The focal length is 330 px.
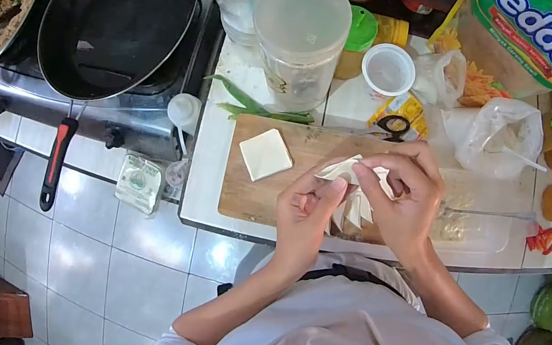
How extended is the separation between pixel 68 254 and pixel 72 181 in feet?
1.260

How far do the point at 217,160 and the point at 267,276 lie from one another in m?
0.213

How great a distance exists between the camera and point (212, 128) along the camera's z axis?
0.473m

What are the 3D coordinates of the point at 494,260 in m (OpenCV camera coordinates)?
(0.355, 0.159, 0.436)

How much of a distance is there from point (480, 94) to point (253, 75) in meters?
0.340

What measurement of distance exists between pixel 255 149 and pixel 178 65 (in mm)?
292

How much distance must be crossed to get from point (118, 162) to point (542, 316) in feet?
6.485

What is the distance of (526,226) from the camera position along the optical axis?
426 mm

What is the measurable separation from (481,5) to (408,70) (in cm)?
13.4

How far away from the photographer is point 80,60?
21.27 inches

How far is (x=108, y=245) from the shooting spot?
1383mm

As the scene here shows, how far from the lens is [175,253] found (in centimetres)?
135.7

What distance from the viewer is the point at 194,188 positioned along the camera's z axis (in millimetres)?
475

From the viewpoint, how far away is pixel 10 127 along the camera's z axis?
70.5 centimetres

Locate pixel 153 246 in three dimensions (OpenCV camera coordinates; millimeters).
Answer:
(-548, 342, 1368)

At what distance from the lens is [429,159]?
273mm

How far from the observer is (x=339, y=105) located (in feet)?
1.539

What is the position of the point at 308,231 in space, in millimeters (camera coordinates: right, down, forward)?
(30, 54, 296)
